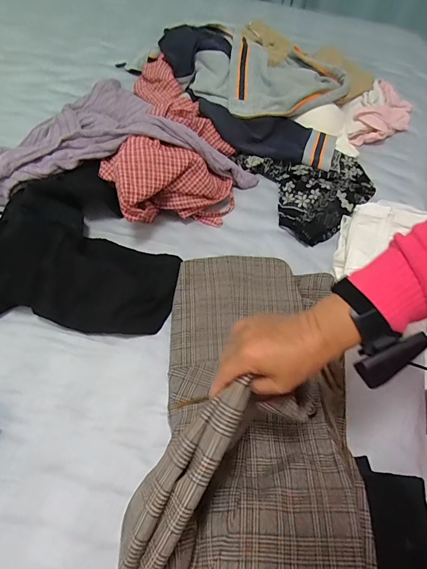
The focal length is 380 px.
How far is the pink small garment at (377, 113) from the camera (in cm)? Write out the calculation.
Opposite edges: (343, 108), (411, 108)
Real span ≈ 15.5 cm
Span in the image = 411 − 343 = 68 px
Distance = focal length × real span ÷ span in the image = 380 × 15.5 ÷ 68 = 86.6 cm
